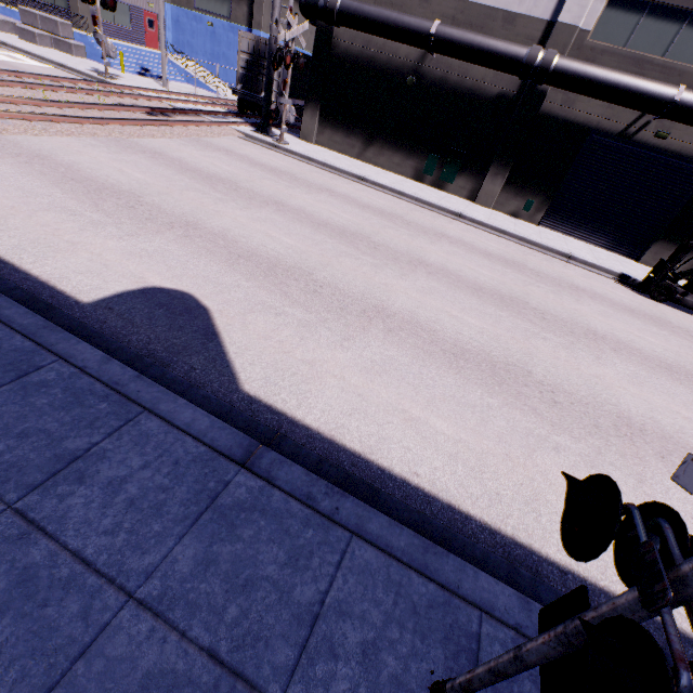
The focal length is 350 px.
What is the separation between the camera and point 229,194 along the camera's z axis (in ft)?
34.9

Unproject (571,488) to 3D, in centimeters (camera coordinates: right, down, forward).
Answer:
(104, 66, 160)

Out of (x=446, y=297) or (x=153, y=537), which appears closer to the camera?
(x=153, y=537)

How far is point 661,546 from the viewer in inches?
60.4

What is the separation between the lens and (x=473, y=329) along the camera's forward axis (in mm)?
7684

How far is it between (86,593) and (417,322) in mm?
6312

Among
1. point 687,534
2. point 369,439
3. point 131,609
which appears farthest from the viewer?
point 369,439

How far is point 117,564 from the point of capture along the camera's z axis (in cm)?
261

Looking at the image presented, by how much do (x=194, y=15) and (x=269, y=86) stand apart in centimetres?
2213

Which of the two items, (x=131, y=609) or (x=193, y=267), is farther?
(x=193, y=267)

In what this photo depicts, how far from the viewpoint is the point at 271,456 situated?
11.9ft

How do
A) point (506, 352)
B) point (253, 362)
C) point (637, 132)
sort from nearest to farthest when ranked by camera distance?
point (253, 362), point (506, 352), point (637, 132)

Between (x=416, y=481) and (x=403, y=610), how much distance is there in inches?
58.5

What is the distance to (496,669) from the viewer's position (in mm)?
1959

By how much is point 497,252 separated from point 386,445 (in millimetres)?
11224

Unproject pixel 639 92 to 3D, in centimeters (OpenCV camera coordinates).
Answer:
(1146, -993, 1355)

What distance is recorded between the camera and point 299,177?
1464cm

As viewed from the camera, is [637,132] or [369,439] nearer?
[369,439]

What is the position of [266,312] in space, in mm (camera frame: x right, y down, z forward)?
(-1419, -608, 6180)

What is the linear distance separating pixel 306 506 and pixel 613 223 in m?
20.8

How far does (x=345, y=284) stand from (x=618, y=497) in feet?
22.2

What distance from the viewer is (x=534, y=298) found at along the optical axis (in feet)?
33.7

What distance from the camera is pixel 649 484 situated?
17.0 ft
